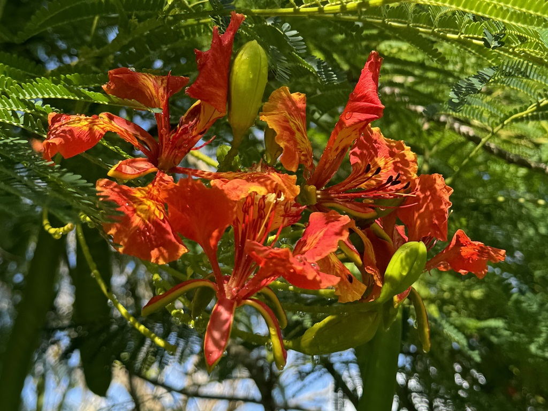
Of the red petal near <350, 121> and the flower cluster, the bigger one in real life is the flower cluster.
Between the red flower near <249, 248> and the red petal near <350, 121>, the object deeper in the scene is the red petal.
